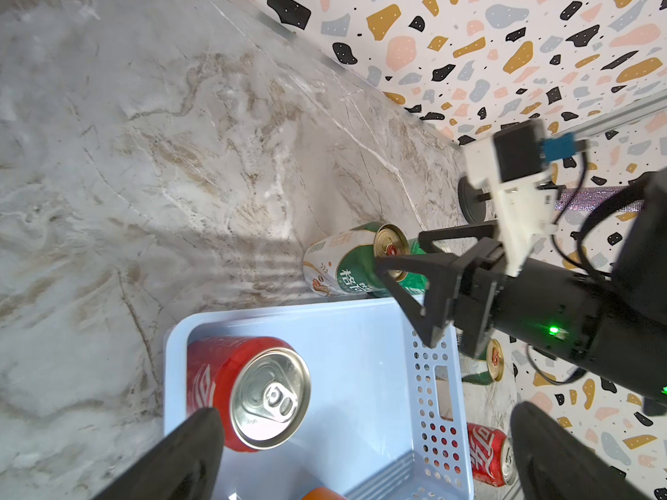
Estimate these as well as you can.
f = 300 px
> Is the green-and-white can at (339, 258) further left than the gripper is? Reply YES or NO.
YES
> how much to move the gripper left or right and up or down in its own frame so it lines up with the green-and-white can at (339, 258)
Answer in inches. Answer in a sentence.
Go 1.0 inches to the left and 2.0 inches down.
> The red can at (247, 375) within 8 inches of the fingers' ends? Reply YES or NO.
YES
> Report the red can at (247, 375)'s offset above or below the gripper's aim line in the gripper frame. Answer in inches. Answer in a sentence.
The up/down offset of the red can at (247, 375) from the tool axis, in the gripper's frame, is 2.1 inches down.
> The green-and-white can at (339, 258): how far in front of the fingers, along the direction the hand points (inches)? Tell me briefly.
Something like 7.8 inches.
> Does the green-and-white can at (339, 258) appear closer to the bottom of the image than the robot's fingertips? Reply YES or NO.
NO.
